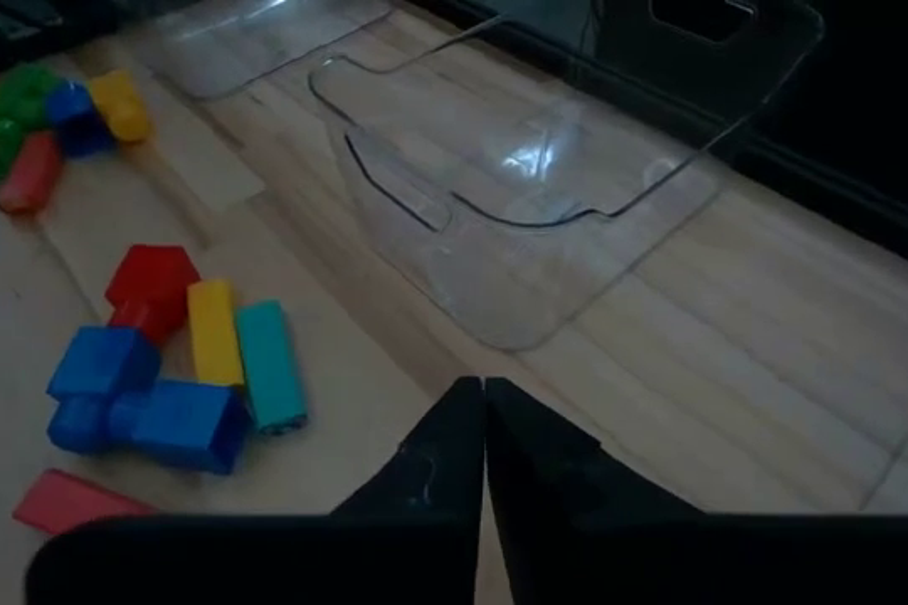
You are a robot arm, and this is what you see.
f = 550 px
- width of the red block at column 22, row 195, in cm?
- roughly 3.0 centimeters
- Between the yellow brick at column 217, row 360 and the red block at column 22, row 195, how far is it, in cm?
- My estimate is 21.6 centimeters.
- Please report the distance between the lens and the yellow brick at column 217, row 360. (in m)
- The yellow brick at column 217, row 360 sits about 0.281 meters away.
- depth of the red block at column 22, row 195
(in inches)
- Roughly 14.5 inches.
